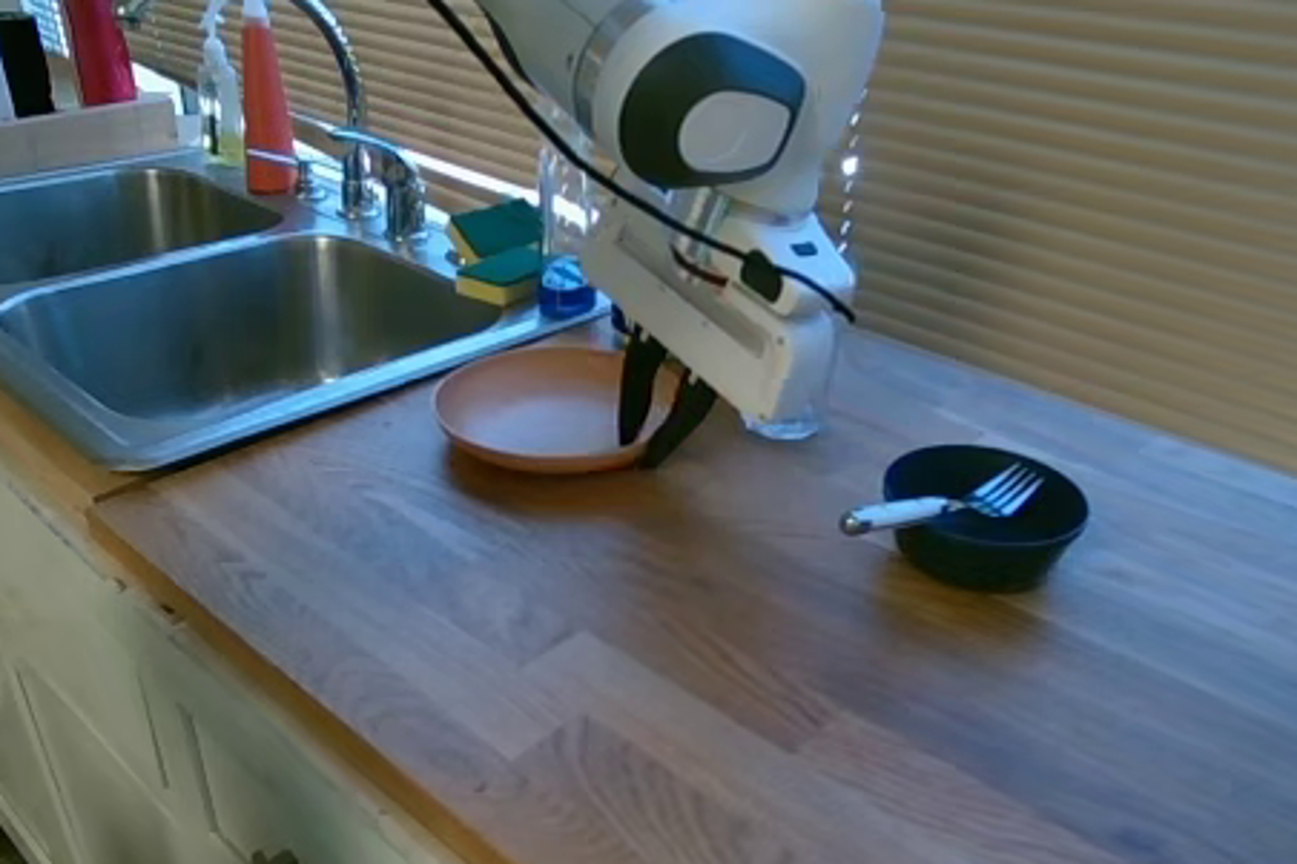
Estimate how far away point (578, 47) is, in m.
0.58
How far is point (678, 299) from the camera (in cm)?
73.0
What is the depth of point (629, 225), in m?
0.75
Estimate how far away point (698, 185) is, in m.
0.60
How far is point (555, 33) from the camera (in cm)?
59.9
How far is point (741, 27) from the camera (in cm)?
56.4
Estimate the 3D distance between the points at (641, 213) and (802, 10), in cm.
18.5
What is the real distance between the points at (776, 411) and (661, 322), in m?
0.11
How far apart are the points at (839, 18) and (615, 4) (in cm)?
11.7
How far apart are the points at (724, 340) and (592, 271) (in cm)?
12.8
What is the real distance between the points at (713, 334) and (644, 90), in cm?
19.3
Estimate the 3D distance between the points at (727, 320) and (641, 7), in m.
0.20
